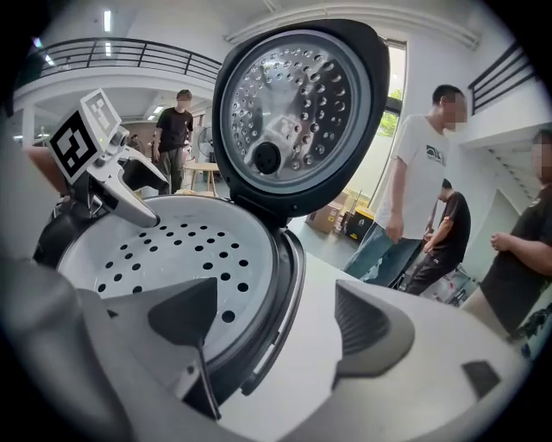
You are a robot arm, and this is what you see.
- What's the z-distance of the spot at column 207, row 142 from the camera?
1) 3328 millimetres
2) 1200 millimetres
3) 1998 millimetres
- 1
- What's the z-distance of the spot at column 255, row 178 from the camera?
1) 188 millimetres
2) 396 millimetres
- 1
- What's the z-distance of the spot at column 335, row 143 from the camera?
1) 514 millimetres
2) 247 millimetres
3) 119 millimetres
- 3
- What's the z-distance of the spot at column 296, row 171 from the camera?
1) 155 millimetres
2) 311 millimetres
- 1
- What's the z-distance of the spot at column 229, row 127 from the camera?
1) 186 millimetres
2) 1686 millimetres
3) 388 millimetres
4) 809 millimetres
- 1
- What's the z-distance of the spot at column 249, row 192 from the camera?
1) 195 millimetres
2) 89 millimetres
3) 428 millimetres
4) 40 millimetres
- 1
